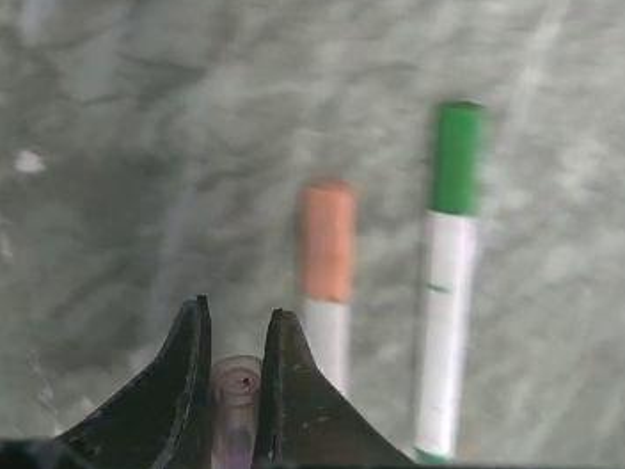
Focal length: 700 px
Q: I want to know how far the surface at (608, 340) is from the camera.
Options: 15.7 centimetres | 29.1 centimetres
A: 29.1 centimetres
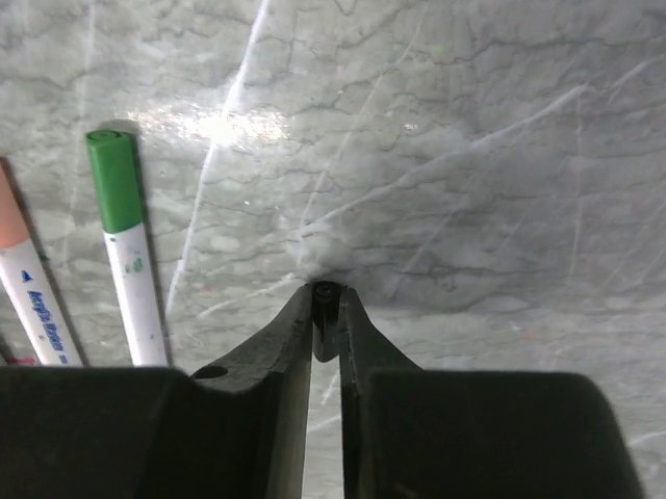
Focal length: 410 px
Q: I want to know how far the surface at (463, 332) is from the camera.
Options: 23.7 centimetres | 35.2 centimetres | 52.3 centimetres | 15.9 centimetres
A: 15.9 centimetres
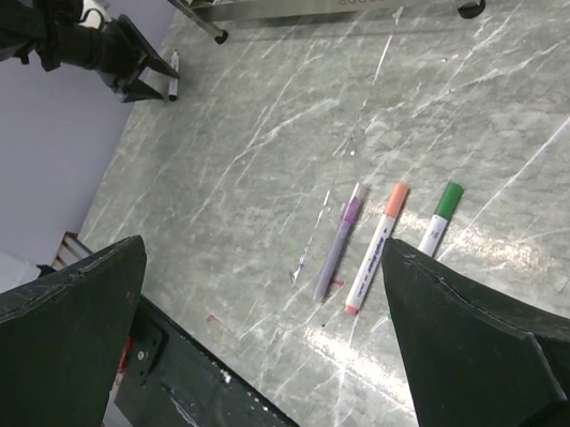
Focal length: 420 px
Q: I want to know how far the surface at (357, 126) is from the camera.
Options: 43.3 centimetres | 4.8 centimetres | 20.8 centimetres | 10.0 centimetres
A: 43.3 centimetres
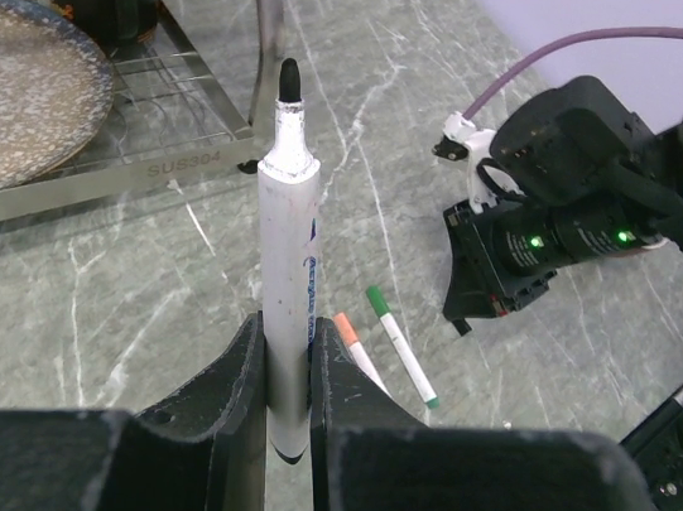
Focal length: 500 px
Q: I want to know how far the surface at (37, 164) is from the camera.
Options: 53.8 centimetres | 36.3 centimetres
A: 36.3 centimetres
